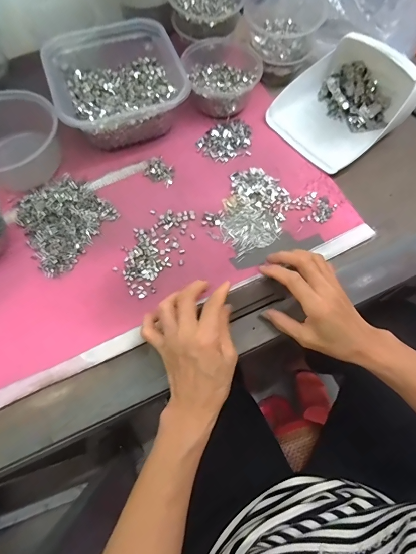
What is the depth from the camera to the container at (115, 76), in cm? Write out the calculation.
Edge pixels: (53, 101), (182, 66)
True size across the line of sight ≈ 19.2 cm
Size in pixels = sqrt((182 - 53)^2 + (101 - 66)^2) = 134 px
Focal length ≈ 340 px
Depth = focal length * true size / size in pixels = 340 * 19.2 / 134 = 48.7 cm
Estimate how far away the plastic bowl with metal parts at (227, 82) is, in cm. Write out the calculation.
Edge pixels: (182, 65), (263, 65)
True size across the line of sight ≈ 12.1 cm
Size in pixels = 263 - 182 = 81 px
Depth = focal length * true size / size in pixels = 340 * 12.1 / 81 = 50.8 cm
